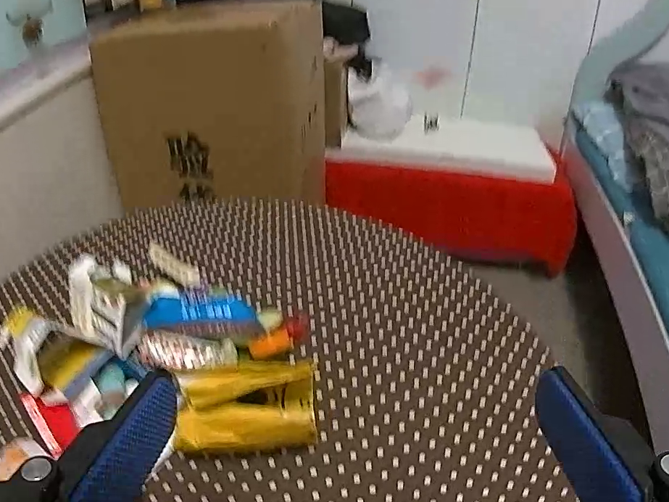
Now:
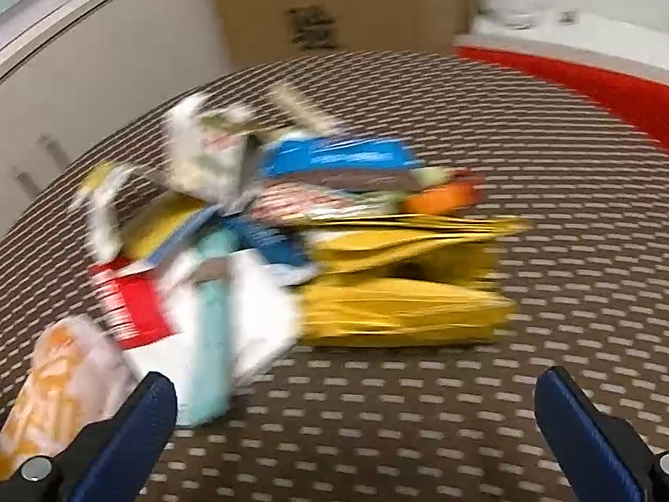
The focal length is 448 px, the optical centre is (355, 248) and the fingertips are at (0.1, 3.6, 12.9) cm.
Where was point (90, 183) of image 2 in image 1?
[13, 325]
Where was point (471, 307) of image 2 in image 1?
[291, 424]
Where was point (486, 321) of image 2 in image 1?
[303, 433]
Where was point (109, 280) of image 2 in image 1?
[35, 408]
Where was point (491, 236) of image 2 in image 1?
[298, 375]
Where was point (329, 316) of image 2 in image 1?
[194, 433]
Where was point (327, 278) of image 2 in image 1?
[191, 407]
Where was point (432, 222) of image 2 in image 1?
[260, 367]
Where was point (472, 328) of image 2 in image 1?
[294, 438]
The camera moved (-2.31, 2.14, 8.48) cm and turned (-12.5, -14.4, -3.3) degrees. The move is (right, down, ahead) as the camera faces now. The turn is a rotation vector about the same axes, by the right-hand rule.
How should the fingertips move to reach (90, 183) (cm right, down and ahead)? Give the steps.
In image 1: (13, 325)
Lens distortion: too large to triangulate
Depth by eye ≈ 23.7 cm
Right of the camera ≈ -16.2 cm
Down from the camera ≈ -3.9 cm
From the fingertips = (right, down, depth) - fingertips = (-16.2, -3.9, 23.7) - (0.1, 3.6, 12.9) = (-16.3, -7.5, 10.8) cm
Is that point where the fingertips would close? no
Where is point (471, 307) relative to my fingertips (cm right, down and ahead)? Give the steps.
In image 1: (291, 424)
Lens distortion: too large to triangulate
Depth by eye ≈ 16.2 cm
Right of the camera = (x - centre x) × depth / focal length = (471 - 355) × 16.2 / 448 = 4.2 cm
Down from the camera = (y - centre y) × depth / focal length = (307 - 248) × 16.2 / 448 = 2.1 cm
From the fingertips = (right, down, depth) - fingertips = (4.2, 2.1, 16.2) - (0.1, 3.6, 12.9) = (4.1, -1.5, 3.3) cm
Is that point where the fingertips would close? no
